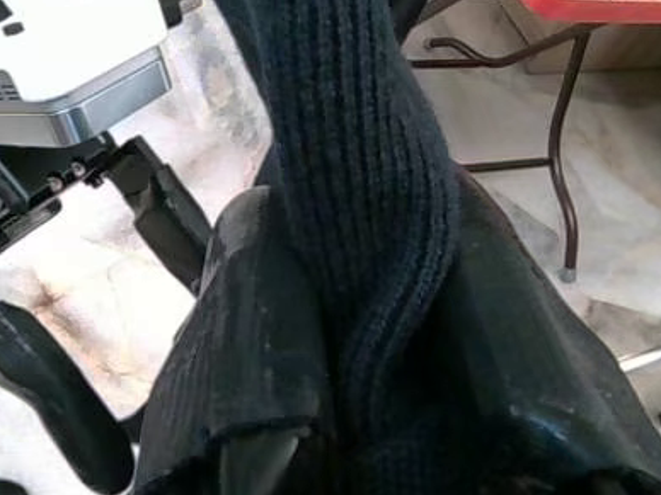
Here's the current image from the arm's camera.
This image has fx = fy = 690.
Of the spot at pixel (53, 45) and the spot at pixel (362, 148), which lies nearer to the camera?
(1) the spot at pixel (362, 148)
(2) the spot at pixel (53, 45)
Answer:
1
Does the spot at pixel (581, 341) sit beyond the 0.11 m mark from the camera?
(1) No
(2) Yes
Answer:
1
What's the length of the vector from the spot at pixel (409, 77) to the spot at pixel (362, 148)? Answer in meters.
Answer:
0.008 m.
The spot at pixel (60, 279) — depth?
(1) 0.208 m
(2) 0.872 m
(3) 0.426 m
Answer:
2
